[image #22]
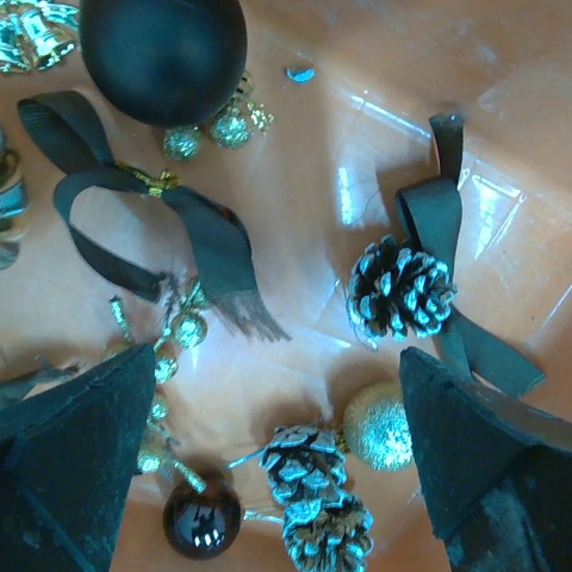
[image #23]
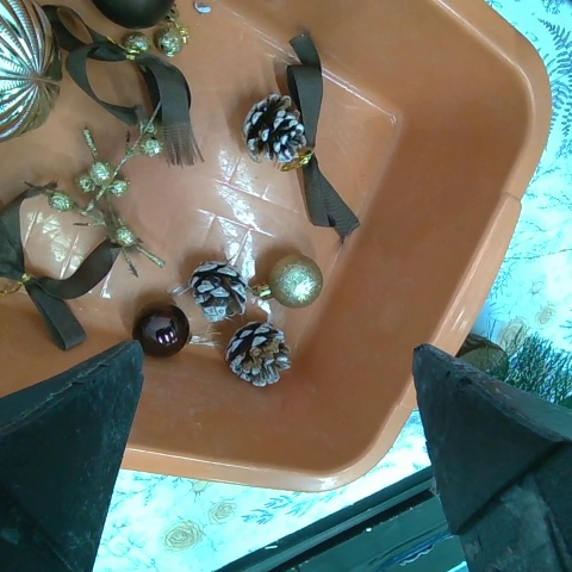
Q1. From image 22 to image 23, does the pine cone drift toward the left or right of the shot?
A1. left

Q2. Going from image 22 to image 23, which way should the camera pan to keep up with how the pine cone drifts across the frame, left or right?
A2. left

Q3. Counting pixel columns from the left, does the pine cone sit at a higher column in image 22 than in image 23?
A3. yes

